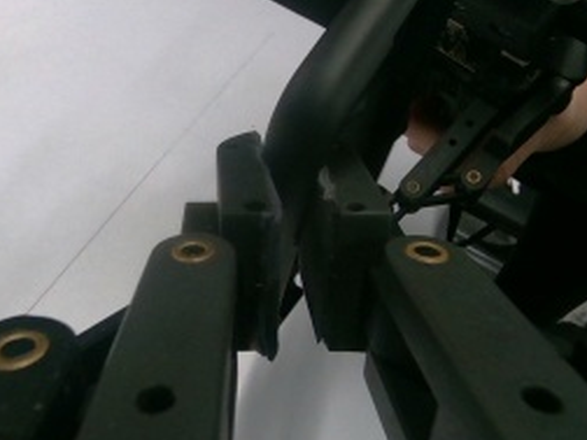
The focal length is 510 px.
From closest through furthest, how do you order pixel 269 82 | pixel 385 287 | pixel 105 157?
pixel 385 287 → pixel 105 157 → pixel 269 82

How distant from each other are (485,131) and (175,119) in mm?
213

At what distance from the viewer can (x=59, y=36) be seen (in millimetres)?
353

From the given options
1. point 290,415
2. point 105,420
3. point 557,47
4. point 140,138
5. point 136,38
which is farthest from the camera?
point 136,38

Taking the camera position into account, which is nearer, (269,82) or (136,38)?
(136,38)

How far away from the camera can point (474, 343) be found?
6.5 cm

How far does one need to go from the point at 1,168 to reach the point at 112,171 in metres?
0.061

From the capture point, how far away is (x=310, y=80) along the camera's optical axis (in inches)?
3.68

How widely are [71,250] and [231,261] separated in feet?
0.660

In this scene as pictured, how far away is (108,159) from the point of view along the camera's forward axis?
29.9 cm

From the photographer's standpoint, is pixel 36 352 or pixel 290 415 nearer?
pixel 36 352

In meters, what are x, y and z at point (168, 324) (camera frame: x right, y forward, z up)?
(-0.016, 0.065, -0.014)

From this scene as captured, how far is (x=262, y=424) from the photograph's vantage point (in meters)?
0.236

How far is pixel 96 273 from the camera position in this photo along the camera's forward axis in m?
0.249

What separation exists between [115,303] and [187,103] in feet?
0.572

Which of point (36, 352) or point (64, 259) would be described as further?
point (64, 259)

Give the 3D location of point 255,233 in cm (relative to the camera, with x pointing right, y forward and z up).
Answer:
(-0.7, 8.7, -0.2)

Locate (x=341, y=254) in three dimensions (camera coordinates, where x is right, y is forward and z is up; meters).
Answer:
(0.008, 0.090, -0.006)

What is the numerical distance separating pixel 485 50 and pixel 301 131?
14.8cm

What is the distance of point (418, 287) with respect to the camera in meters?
0.075

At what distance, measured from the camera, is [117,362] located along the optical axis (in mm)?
59

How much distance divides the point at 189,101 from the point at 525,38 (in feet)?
0.768

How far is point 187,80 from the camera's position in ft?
1.246
